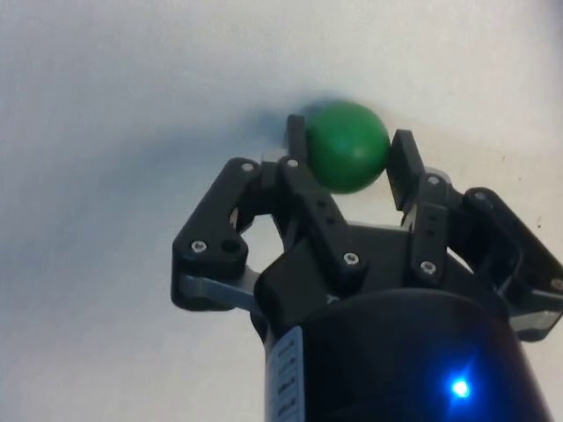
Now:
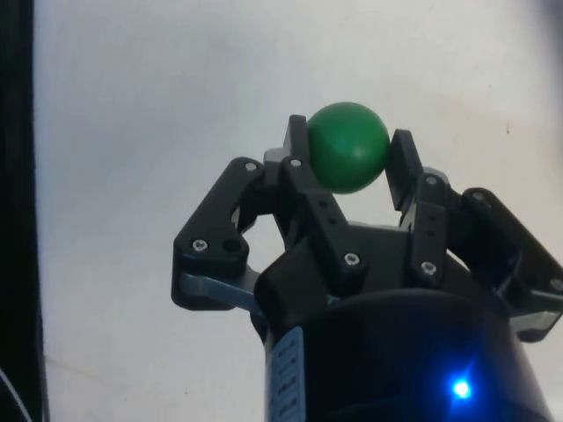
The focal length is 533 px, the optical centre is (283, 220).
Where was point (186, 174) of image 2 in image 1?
[150, 289]
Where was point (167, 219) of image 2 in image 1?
[130, 336]
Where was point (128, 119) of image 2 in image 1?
[72, 234]
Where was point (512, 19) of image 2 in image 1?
[551, 111]
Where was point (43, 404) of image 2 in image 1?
out of view
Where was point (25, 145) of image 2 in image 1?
out of view
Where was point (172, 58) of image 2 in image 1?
[123, 167]
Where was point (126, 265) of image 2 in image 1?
[84, 384]
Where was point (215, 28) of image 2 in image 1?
[176, 133]
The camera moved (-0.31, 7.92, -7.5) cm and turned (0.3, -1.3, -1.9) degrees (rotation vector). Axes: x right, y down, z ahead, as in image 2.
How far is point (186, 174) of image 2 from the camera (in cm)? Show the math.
Same point in image 1: (150, 289)
Lens distortion: small
Corrected for the turn = (150, 289) rotated by (-0.3, 1.3, 1.9) degrees = (160, 287)
Shift in y = 287 - 174 = 113 px
Pixels from centre = 287 - 220 = 67 px
Depth = (focal length * move down - pixels from centre * move ahead) / shift = (533 * 7.92 - 67 * (-7.5)) / 113 = (4221.36 - (-502.5)) / 113 = 4723.86 / 113 = 41.8 cm
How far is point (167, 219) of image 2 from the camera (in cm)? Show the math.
Same point in image 1: (130, 336)
Lens distortion: small
Corrected for the turn = (130, 336) rotated by (-0.3, 1.3, 1.9) degrees = (139, 333)
Shift in y = 333 - 219 = 114 px
Pixels from centre = 333 - 220 = 113 px
Depth = (focal length * move down - pixels from centre * move ahead) / shift = (533 * 7.92 - 113 * (-7.5)) / 114 = (4221.36 - (-847.5)) / 114 = 5068.86 / 114 = 44.5 cm
